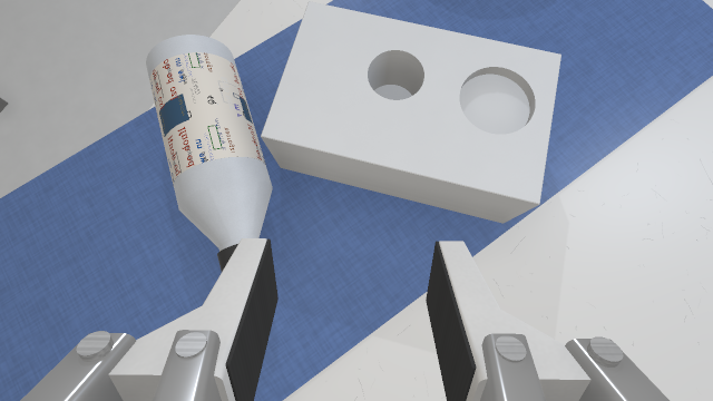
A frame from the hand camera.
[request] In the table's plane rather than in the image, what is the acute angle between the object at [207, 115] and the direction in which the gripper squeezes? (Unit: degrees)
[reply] 70 deg.
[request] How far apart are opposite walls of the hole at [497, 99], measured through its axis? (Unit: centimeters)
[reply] 4.8 cm.
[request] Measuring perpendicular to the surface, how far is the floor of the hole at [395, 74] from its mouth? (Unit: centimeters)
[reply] 4.1 cm.
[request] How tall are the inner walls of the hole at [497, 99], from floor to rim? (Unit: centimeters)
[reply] 0.8 cm.
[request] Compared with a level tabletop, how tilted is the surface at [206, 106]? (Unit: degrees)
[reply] 19 deg.
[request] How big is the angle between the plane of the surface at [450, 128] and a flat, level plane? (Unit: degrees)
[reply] 0 deg.
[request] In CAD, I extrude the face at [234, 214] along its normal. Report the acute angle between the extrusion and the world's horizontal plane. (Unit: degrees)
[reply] 55 deg.
